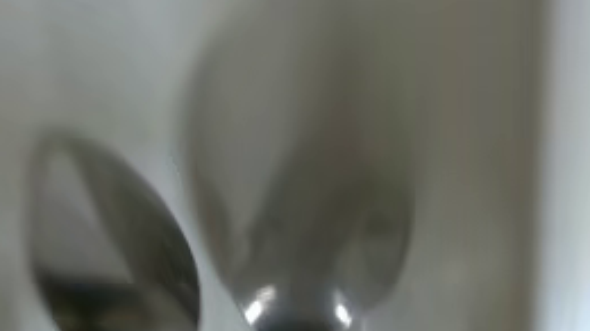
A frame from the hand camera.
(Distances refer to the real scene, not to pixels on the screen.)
**Now find how far point (330, 75) is from point (232, 94).**
about 1.6 centimeters

**Checking: how far is point (232, 94) from my camera right now?**
about 12.5 centimeters

**depth from camera for point (464, 184)**
about 13.3 centimeters

**How far apart are point (239, 66) and point (277, 266) in real space, point to point?**
about 3.5 centimeters

**what is distance of point (264, 32) to the camera**
about 12.3 centimeters

**Where along the depth axis is point (239, 66), counting from the camera?**
about 12.4 centimeters

**What's the 3D distance point (316, 304) to point (264, 32)?**
about 4.8 centimeters

**Please tell me the depth of point (277, 266) as seen from the camera.**
about 13.1 centimeters

